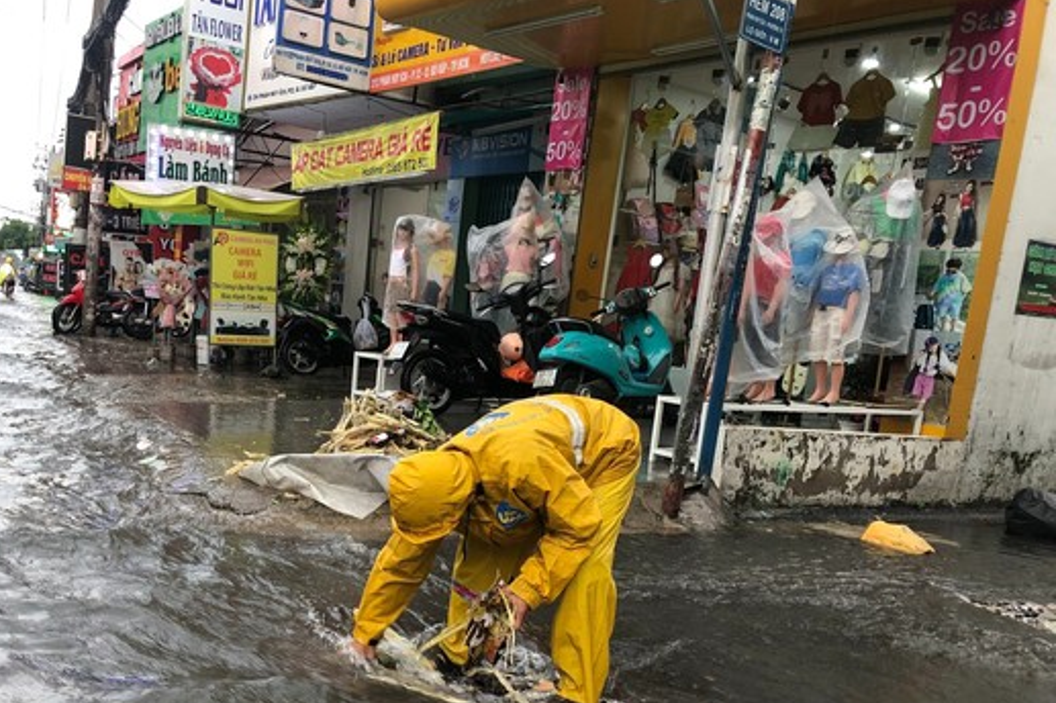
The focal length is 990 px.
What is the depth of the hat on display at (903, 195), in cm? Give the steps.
Opposite edges: (902, 177), (902, 220)
Physical size ≈ 32.3 cm
Apparent size = 220 − 177 = 43 px
Distance = focal length × physical size ÷ apparent size = 990 × 32.3 ÷ 43 = 743.7 cm
